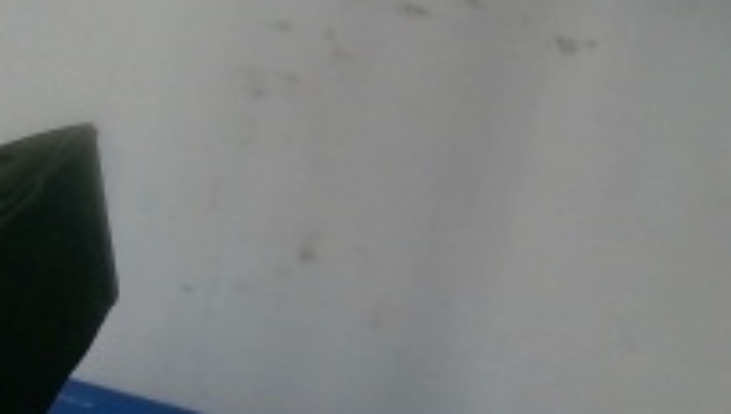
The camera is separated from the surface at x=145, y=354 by 36.4 cm.
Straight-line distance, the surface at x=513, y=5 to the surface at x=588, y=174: 7.9 cm.
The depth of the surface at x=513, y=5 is 32.6 cm.
